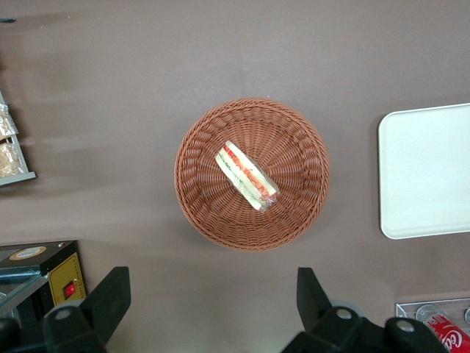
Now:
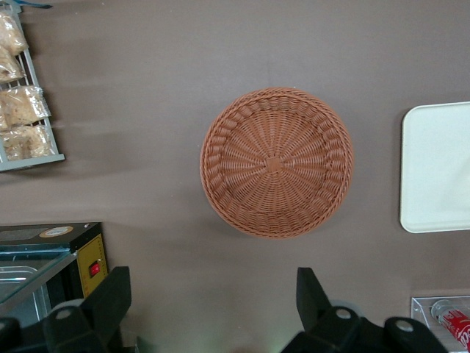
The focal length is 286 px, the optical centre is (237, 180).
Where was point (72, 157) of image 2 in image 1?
[43, 174]
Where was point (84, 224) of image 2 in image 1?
[58, 243]
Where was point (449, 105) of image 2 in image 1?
[423, 110]
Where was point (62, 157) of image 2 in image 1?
[32, 174]
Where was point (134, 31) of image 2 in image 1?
[102, 45]
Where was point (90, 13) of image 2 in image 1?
[56, 27]
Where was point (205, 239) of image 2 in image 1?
[184, 253]
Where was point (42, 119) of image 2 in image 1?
[10, 137]
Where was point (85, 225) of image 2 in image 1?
[59, 244]
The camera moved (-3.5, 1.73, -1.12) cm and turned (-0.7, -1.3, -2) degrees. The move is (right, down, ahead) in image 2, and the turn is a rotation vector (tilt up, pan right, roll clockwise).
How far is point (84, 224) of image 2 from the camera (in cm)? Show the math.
Match in image 1: (58, 243)
Lens distortion: small
Without the rotation = (58, 243) rotated by (0.7, 1.3, 2) degrees = (65, 232)
Parallax in x = 65 - 84 = -19 px
Pixels from centre = 65 - 237 = -172 px
Depth = (focal length · move right - pixels from centre · move ahead) / parallax = (286 · (-3.5) - (-172) · (-1.12)) / (-19) = (-1001 - 192.64) / (-19) = -1193.64 / (-19) = 62.8 cm
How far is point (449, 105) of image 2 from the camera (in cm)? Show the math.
Match in image 1: (423, 110)
Lens distortion: small
Without the rotation = (423, 110) rotated by (0.7, 1.3, 2) degrees = (435, 112)
Parallax in x = 435 - 449 = -14 px
Pixels from centre = 435 - 237 = 198 px
Depth = (focal length · move right - pixels from centre · move ahead) / parallax = (286 · (-3.5) - 198 · (-1.12)) / (-14) = (-1001 - (-221.76)) / (-14) = -779.24 / (-14) = 55.7 cm
